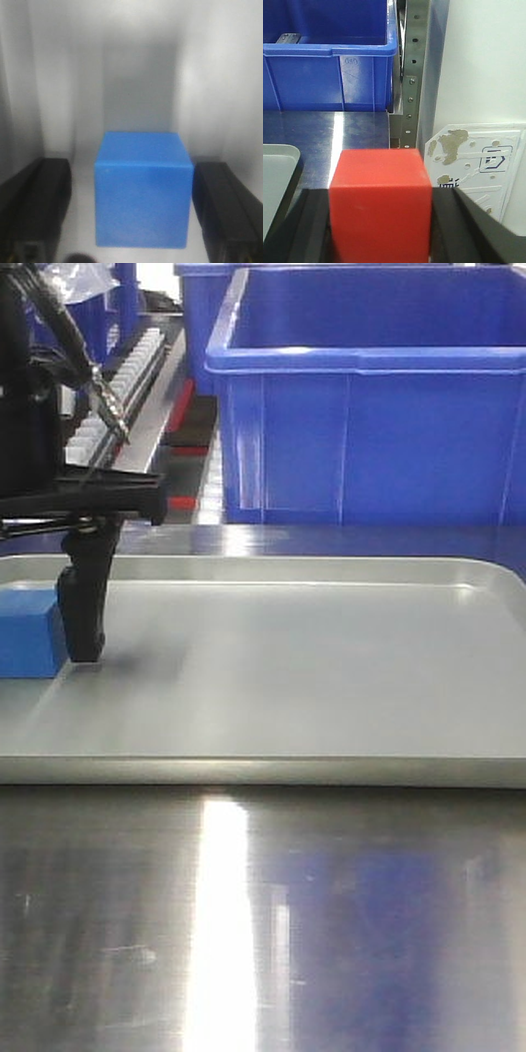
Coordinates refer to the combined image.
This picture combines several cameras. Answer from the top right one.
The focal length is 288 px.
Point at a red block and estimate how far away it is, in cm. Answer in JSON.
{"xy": [381, 191], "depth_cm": 9.0}
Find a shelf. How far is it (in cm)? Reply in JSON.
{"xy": [412, 63], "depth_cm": 67.6}
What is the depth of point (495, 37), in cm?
72.1
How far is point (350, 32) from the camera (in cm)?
91.5
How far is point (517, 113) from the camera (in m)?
0.83
